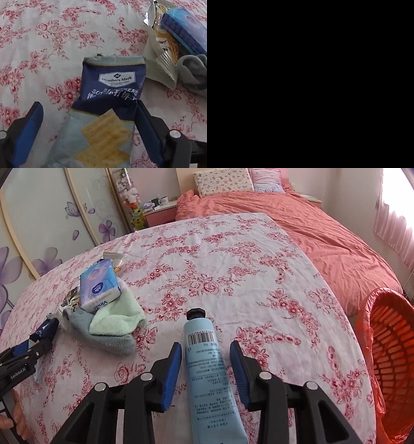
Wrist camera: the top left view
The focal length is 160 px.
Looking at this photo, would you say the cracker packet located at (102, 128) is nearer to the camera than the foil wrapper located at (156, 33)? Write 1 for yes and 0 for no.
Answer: 1
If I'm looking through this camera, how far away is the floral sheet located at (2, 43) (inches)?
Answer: 6.6 in.
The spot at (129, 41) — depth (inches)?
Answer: 7.2 in.
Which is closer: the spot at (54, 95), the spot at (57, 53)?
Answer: The spot at (54, 95).
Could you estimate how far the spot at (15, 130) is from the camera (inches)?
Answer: 2.7 in.
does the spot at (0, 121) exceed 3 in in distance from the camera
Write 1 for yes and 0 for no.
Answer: 1
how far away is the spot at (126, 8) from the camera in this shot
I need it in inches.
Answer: 8.8 in.
